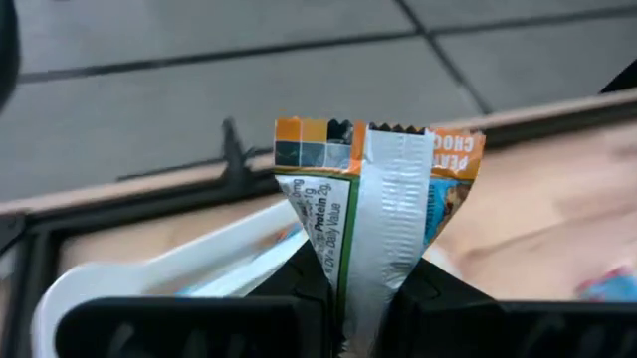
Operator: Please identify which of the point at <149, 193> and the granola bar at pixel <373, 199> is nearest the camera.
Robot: the granola bar at pixel <373, 199>
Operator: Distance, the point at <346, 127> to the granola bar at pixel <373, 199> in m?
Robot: 0.016 m
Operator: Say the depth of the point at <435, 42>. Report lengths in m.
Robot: 2.007 m
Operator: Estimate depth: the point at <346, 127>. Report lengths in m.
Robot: 0.066 m
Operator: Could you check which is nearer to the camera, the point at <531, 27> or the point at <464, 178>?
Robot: the point at <464, 178>
